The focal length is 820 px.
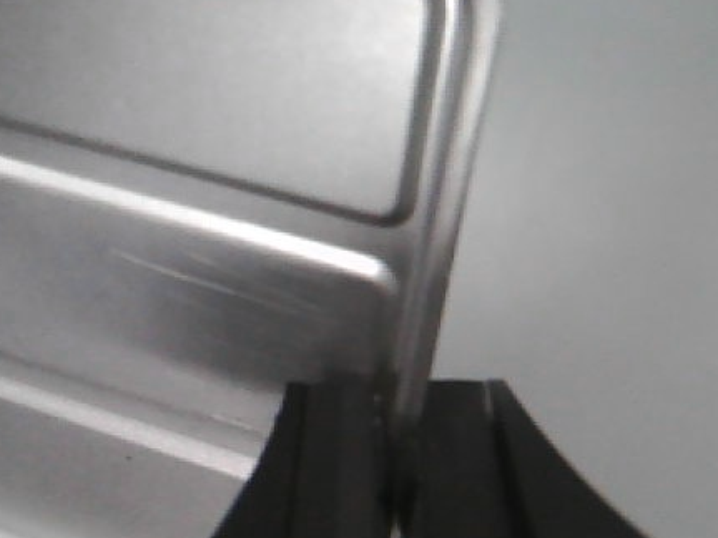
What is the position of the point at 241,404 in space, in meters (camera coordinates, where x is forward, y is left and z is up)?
(0.139, 0.019, -0.022)

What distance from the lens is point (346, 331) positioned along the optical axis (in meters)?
0.126

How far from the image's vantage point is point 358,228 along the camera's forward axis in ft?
0.405

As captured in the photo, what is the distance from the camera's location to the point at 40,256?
13.7 centimetres

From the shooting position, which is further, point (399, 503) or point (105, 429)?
point (105, 429)

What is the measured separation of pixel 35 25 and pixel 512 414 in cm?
9.1

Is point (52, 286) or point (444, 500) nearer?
point (444, 500)

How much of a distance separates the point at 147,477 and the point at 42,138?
0.061 metres

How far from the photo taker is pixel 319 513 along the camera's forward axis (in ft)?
0.287

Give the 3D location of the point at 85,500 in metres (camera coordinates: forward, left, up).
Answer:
(0.154, 0.049, -0.042)

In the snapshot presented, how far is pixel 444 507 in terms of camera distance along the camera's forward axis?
90mm

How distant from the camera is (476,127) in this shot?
114mm

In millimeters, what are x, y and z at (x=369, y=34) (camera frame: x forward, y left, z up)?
(116, -2, 34)

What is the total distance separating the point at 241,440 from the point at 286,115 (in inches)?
2.22

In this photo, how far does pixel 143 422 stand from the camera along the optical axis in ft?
0.477

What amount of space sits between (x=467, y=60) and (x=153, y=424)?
0.082 metres

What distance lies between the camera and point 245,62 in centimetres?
12.1

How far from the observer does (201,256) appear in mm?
129

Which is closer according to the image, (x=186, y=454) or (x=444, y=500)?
(x=444, y=500)
